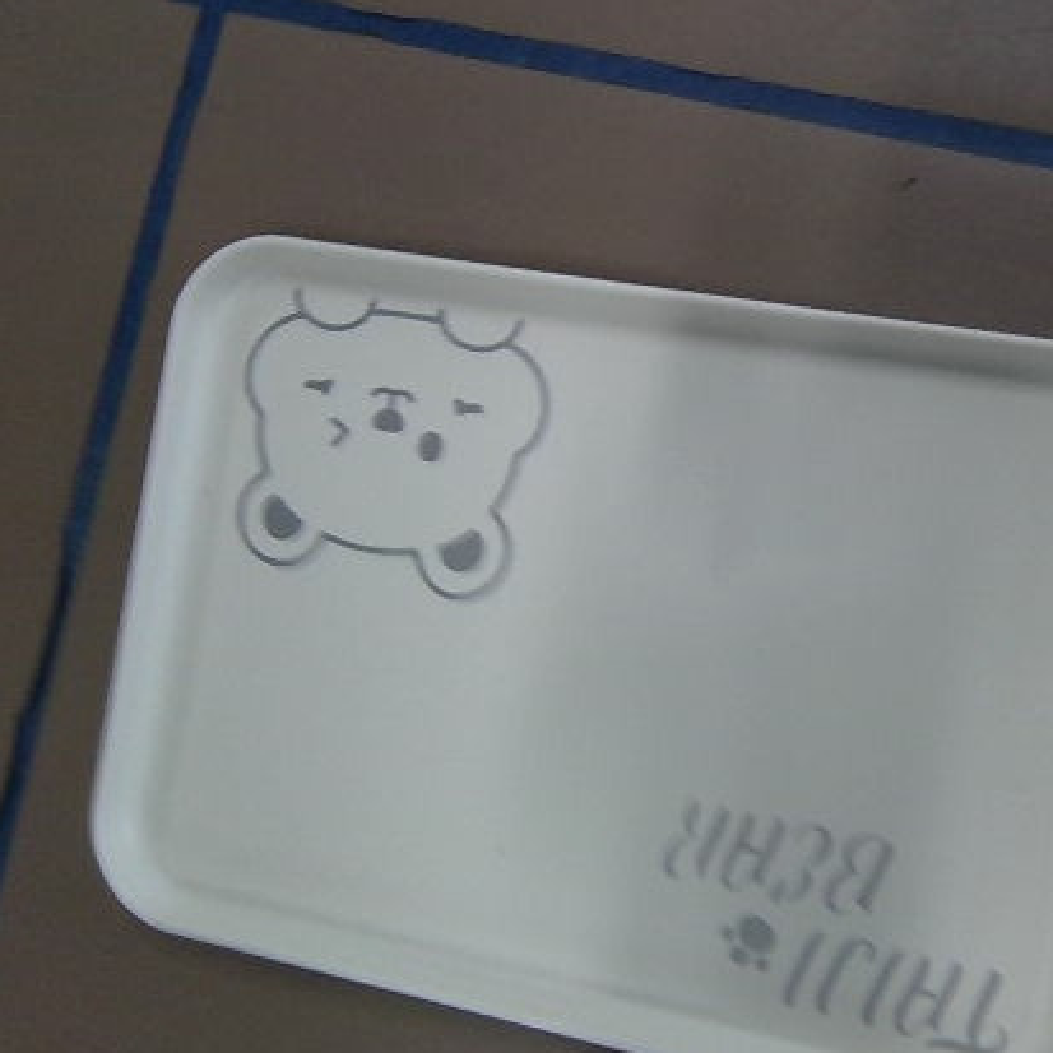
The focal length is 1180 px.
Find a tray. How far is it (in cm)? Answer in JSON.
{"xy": [628, 669], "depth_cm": 36.2}
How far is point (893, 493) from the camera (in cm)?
35.0
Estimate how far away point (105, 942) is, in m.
0.388
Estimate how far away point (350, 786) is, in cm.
37.4
